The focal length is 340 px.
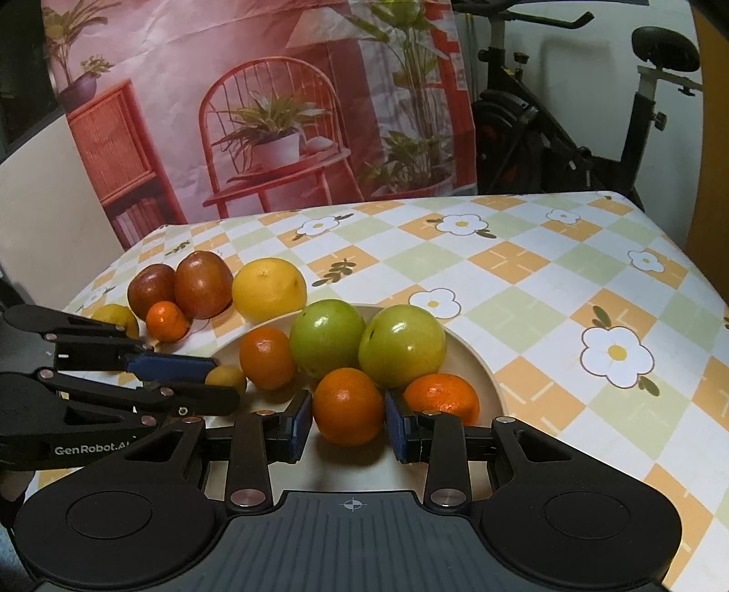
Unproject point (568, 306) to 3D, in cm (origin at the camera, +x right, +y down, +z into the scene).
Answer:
(16.1, -0.9, 21.3)

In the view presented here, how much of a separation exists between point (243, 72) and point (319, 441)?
37.25 inches

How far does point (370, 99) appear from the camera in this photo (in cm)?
89.3

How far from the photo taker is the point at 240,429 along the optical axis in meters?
0.088

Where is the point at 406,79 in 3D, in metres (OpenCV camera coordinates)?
(0.185, -0.775, 0.890)

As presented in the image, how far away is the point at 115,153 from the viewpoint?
0.669 m

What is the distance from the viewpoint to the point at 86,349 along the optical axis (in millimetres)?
150

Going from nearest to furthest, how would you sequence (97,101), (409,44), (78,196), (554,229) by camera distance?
(554,229)
(97,101)
(409,44)
(78,196)

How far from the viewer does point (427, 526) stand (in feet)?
0.165

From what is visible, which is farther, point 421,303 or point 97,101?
point 97,101

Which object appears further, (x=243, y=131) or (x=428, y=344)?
(x=243, y=131)

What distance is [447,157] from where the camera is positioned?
3.605 feet

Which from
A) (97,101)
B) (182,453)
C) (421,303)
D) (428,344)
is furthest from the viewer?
(97,101)

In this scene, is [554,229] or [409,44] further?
[409,44]

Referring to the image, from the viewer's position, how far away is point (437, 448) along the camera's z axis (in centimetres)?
7.8

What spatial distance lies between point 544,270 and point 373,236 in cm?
18.8

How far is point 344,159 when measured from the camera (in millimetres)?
975

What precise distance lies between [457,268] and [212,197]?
82.0 cm

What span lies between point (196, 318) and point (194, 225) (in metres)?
0.382

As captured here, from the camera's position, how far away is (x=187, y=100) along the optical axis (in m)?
0.692

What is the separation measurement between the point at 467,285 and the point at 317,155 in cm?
83.8

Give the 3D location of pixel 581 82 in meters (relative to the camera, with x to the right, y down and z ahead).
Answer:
(0.872, -0.888, 0.811)

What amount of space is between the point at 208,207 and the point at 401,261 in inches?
30.51
